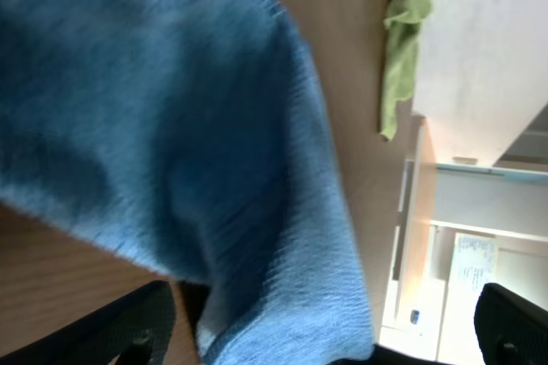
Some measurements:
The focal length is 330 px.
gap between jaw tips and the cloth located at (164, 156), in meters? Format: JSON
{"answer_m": 0.098}

